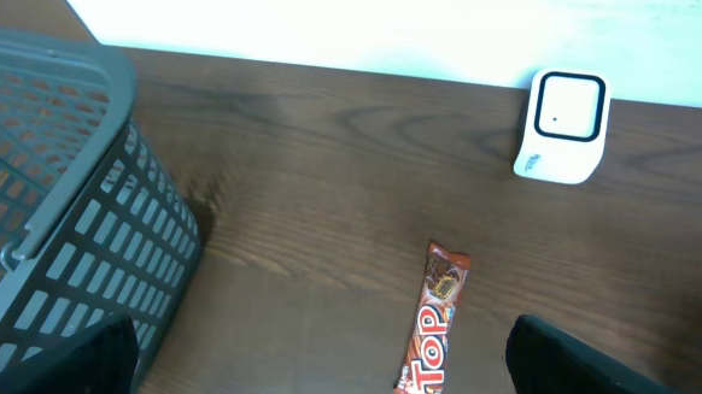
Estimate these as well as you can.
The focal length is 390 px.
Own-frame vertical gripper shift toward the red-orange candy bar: down
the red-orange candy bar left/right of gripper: right
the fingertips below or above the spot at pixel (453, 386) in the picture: above
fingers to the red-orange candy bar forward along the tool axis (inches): 9
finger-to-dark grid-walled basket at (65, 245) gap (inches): 10
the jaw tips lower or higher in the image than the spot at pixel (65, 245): lower
